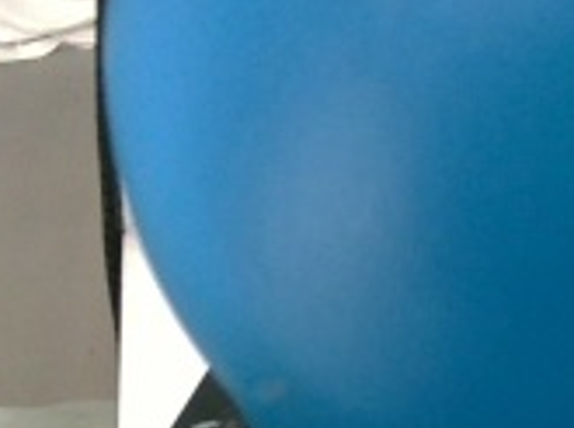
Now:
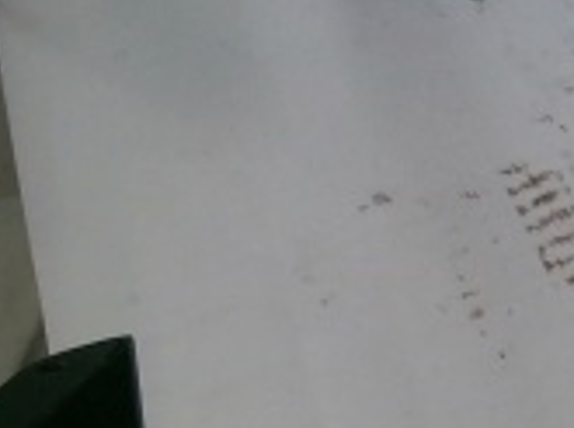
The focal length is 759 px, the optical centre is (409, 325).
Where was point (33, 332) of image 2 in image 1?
out of view
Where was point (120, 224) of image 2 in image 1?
out of view
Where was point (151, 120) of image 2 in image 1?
hidden
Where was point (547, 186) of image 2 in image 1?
out of view
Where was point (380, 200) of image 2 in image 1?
out of view
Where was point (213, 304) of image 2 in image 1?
out of view
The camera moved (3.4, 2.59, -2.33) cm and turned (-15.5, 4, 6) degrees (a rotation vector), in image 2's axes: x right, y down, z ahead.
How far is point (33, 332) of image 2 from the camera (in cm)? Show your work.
Match in image 1: out of view, so can't triangulate
Depth by eye: about 48.5 cm
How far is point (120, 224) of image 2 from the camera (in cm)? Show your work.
Match in image 1: out of view, so can't triangulate
Depth by eye: about 35.7 cm
